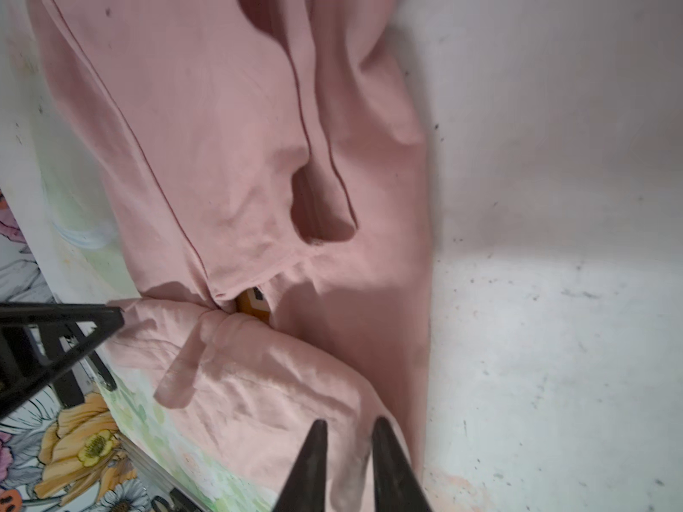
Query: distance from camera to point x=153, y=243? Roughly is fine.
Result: 0.21 meters
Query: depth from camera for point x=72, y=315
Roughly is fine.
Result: 0.20 meters
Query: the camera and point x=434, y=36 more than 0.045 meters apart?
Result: Yes
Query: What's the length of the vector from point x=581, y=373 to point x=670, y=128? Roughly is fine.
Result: 0.08 meters
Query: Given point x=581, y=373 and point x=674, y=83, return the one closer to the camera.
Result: Point x=674, y=83
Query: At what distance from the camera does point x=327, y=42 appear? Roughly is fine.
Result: 0.09 meters
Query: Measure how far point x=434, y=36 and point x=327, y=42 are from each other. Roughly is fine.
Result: 0.03 meters
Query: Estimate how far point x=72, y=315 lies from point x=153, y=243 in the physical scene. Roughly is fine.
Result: 0.07 meters
